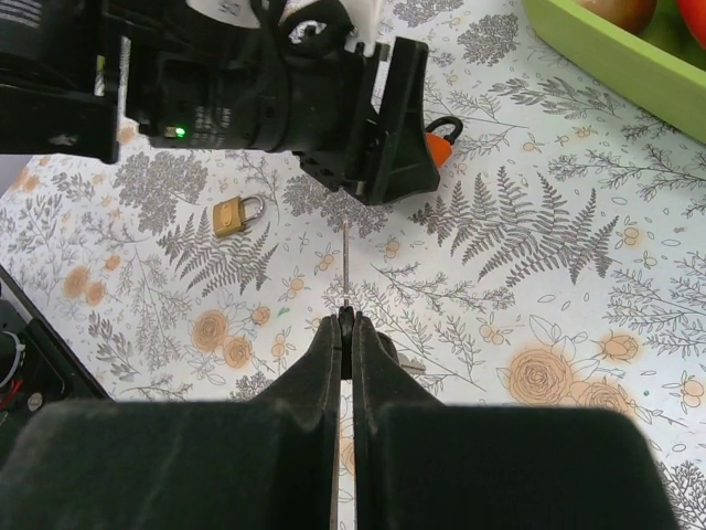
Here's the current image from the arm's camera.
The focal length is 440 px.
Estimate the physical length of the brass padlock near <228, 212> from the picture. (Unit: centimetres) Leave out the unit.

5.7

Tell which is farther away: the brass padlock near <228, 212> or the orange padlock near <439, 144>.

brass padlock

